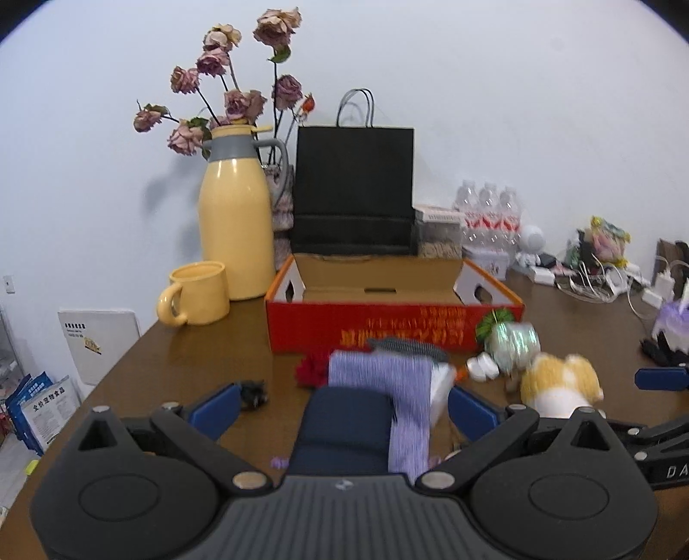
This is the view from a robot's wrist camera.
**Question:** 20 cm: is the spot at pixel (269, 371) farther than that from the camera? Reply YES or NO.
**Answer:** YES.

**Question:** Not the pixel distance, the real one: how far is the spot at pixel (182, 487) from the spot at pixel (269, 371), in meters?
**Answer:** About 0.318 m, straight-line.

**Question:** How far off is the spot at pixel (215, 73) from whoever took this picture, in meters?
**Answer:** That's 0.441 m.

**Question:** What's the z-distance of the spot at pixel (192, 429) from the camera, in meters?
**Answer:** About 0.079 m from the camera.

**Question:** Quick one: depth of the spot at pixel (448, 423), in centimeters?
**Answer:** I'd say 28.3 cm.

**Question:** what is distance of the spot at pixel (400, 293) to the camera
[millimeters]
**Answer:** 589 mm.

